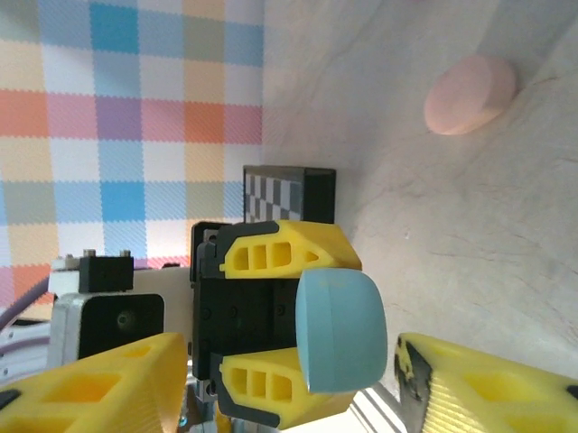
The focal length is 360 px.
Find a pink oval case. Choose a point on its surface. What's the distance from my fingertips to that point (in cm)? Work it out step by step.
Where the fingertips would meet: at (290, 351), depth: about 9.3 cm
Pink oval case: at (470, 93), depth: about 21.8 cm
Forward = object depth - fingertip depth = 21.8 - 9.3 = 12.5 cm
Right of the fingertips: about 11.3 cm
Down from the fingertips: about -11.2 cm
Straight-line distance = sqrt(forward^2 + right^2 + down^2) = sqrt(12.5^2 + 11.3^2 + (-11.2)^2) = 20.2 cm
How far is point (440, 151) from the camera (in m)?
0.28
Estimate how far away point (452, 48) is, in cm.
26.2
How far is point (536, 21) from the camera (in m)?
0.20
